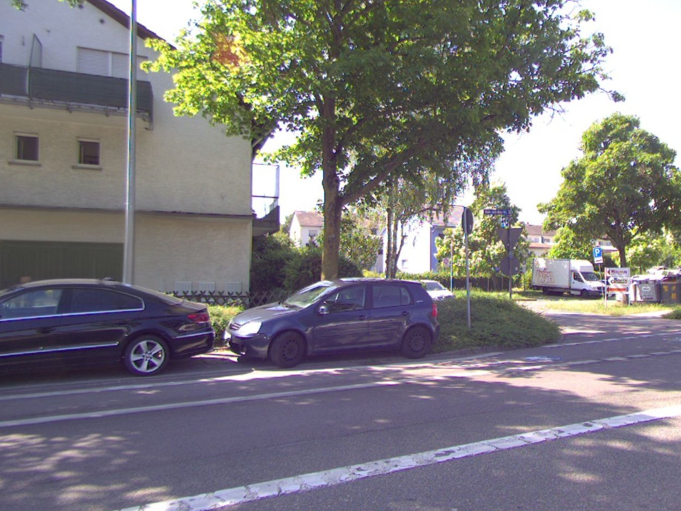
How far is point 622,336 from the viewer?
487 inches

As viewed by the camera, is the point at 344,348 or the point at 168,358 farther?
the point at 344,348

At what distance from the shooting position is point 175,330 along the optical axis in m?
8.85

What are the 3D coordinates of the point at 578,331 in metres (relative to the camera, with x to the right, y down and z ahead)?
(6.63, 2.02, 14.28)

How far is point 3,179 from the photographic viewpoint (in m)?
17.1

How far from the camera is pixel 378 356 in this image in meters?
10.2

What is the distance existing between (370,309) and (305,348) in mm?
1383

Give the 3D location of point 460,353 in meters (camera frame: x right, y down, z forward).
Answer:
(2.35, 1.85, 10.30)

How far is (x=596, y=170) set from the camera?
80.1 feet

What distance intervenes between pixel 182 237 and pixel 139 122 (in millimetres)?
3674

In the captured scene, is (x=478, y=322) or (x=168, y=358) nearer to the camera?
(x=168, y=358)

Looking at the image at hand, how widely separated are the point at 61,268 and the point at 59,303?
9993 millimetres

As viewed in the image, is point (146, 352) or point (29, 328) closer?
point (29, 328)

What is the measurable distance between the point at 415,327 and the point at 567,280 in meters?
37.4

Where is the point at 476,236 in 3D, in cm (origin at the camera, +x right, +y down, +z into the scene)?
(1110, -147, 4285)

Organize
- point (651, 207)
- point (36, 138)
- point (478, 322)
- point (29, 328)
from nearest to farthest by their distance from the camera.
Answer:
point (29, 328) → point (478, 322) → point (36, 138) → point (651, 207)

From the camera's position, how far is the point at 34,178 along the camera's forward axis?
17321 mm

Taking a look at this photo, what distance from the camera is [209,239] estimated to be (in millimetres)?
18623

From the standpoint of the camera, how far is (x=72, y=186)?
1761 cm

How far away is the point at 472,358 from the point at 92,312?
20.3ft

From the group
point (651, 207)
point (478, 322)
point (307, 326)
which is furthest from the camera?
point (651, 207)

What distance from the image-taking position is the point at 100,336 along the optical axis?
845cm

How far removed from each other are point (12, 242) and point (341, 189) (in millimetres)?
10357
